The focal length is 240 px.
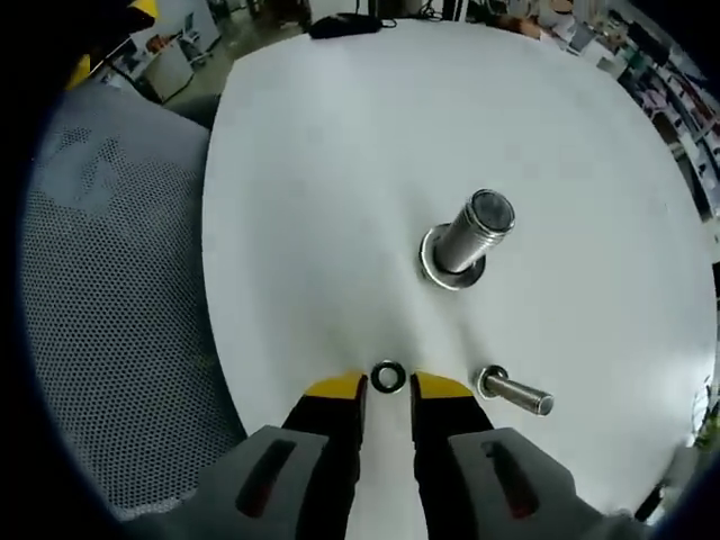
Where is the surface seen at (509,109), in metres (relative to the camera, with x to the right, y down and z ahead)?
(0.140, -0.170, 0.178)

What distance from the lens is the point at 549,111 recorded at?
183 millimetres

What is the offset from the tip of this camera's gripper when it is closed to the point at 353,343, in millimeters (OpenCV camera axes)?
(-24, -14, 4)

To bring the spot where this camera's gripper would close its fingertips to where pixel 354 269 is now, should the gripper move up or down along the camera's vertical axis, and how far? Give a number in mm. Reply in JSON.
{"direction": "up", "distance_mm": 56}

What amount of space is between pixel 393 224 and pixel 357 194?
0.107 ft

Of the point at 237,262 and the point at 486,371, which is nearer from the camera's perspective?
the point at 486,371

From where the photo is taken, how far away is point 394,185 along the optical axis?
0.154m

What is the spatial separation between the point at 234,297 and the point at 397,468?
15.4cm

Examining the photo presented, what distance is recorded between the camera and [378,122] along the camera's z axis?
0.170 metres

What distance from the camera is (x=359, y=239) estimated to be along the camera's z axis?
0.477 ft

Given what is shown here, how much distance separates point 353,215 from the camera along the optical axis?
0.490ft

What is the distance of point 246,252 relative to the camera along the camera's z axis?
146mm

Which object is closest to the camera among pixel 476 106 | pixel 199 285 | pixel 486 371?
pixel 486 371

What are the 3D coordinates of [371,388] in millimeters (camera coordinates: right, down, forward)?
(-2, 68, 125)

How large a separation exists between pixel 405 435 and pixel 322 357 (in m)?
0.070

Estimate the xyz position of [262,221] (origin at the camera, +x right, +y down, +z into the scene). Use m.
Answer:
(-0.079, -0.035, 0.151)

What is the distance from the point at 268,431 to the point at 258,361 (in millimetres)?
86

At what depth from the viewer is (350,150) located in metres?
0.163

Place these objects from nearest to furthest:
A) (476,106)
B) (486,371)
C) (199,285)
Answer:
(486,371), (199,285), (476,106)

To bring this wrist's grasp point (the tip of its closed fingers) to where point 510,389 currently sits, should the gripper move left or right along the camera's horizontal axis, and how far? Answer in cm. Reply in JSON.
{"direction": "right", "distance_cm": 5.3}

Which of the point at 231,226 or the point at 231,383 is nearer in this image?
the point at 231,383

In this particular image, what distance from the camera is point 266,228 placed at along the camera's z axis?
0.489 ft

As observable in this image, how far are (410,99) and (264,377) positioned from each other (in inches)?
9.95

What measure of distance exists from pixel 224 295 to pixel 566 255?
0.828 ft

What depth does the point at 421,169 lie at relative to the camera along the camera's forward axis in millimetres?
157

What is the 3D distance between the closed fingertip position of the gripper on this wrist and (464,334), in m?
0.045
